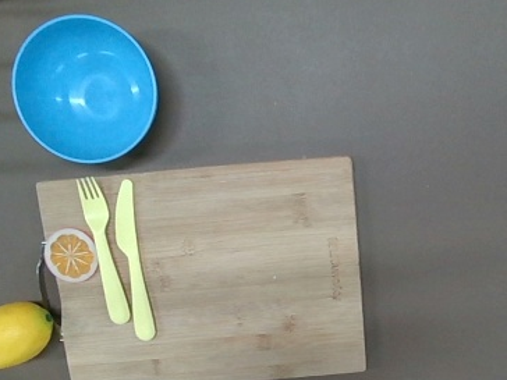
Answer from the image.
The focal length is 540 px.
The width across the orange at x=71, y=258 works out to 5.3 centimetres.
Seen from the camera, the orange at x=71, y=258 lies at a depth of 56.6 centimetres.
